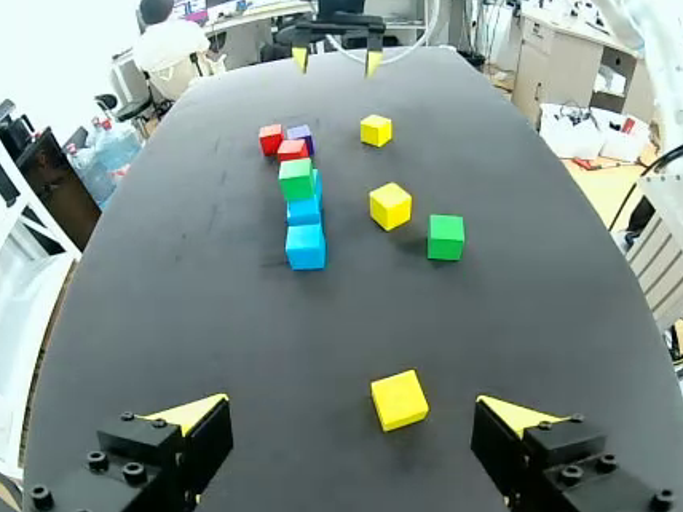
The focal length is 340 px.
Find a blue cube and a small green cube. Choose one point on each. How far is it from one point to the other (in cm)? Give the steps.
Blue cube: at (305, 240), depth ≈ 29.1 cm
Small green cube: at (447, 232), depth ≈ 28.4 cm
Offset in the image plane ≈ 12.4 cm
Depth offset = 29.1 - 28.4 = 0.7 cm
Distance = √(offset in the image plane² + depth offset²) = √(12.4² + 0.7²) = 12.4 cm
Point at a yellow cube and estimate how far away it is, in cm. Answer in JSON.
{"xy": [401, 402], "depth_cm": 20.4}
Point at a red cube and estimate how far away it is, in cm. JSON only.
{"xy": [268, 134], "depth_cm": 41.2}
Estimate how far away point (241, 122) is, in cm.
51.2
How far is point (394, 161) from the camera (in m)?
0.399
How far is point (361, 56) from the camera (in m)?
0.663
